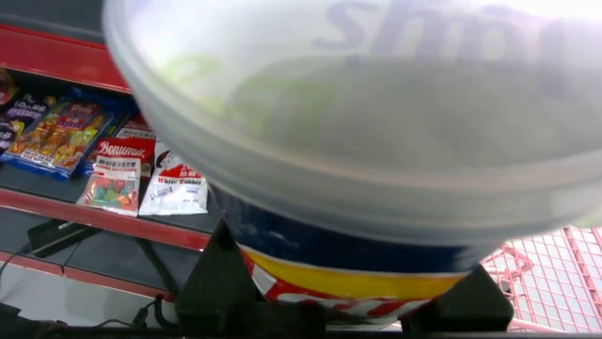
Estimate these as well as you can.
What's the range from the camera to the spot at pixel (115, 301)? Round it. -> 0.98 metres
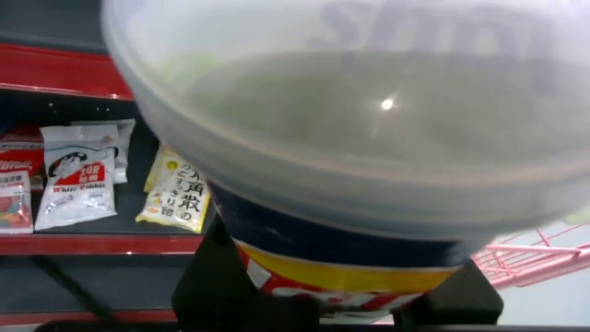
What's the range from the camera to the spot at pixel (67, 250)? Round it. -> 0.60 metres
